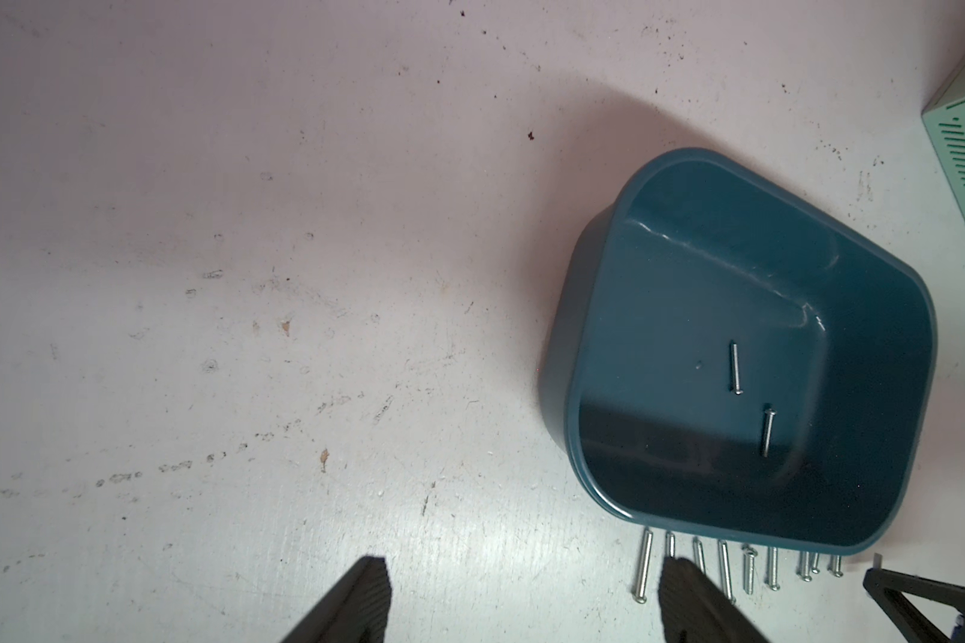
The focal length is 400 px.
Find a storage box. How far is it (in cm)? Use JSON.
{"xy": [847, 405], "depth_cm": 28.7}
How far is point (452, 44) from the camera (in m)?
0.206
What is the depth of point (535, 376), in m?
0.233
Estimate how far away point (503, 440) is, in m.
0.229
